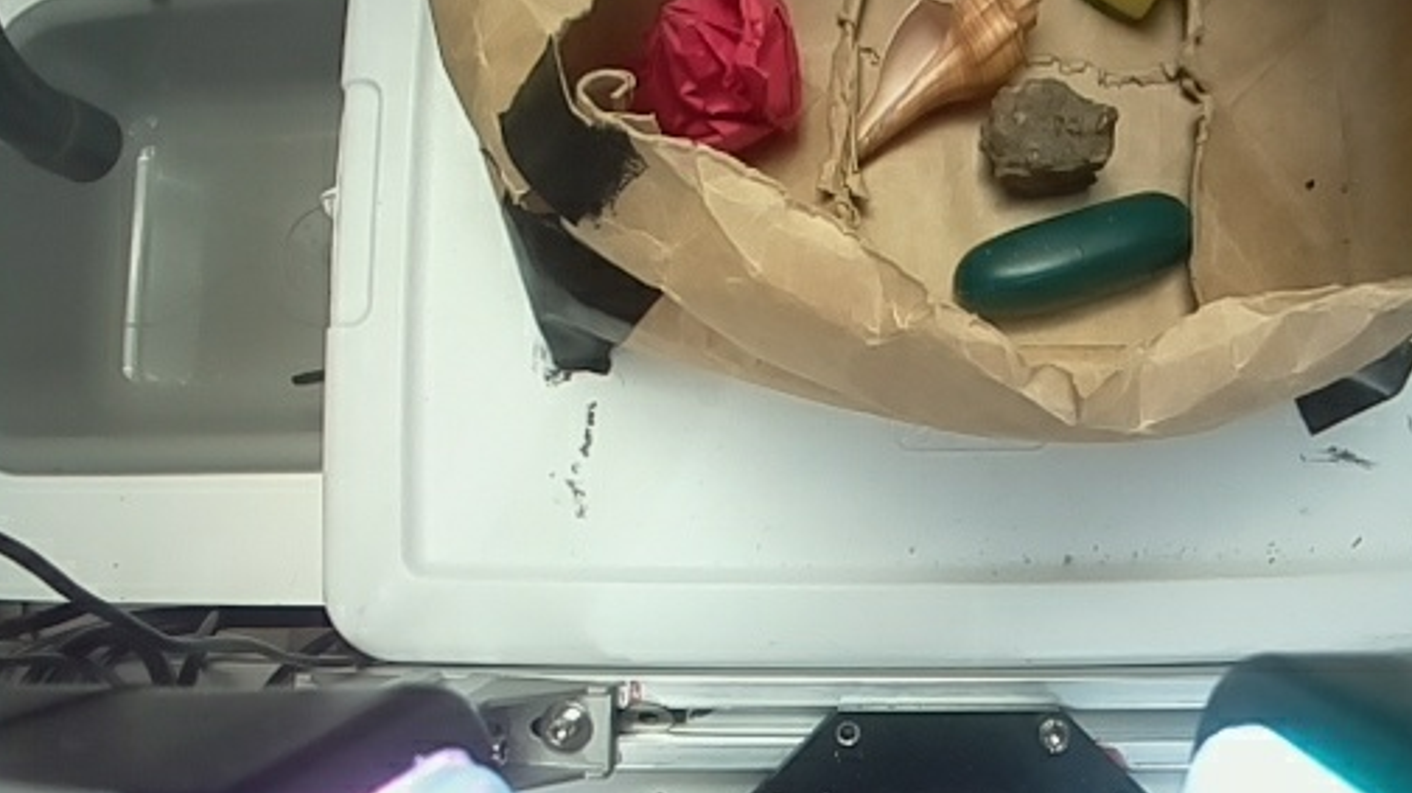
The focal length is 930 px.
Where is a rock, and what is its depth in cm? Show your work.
Position in the image: (1043, 135)
Opposite edges: (981, 138), (1113, 138)
Span in the image = 1113 - 981 = 132 px
Physical span ≈ 3.7 cm
Distance = focal length * physical span / span in the image = 930 * 3.7 / 132 = 26.1 cm
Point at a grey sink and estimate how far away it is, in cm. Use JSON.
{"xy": [147, 267], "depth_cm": 38.7}
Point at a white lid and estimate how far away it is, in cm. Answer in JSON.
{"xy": [970, 545], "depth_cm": 28.3}
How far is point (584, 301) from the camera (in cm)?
23.1
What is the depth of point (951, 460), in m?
0.285
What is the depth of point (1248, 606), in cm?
27.8
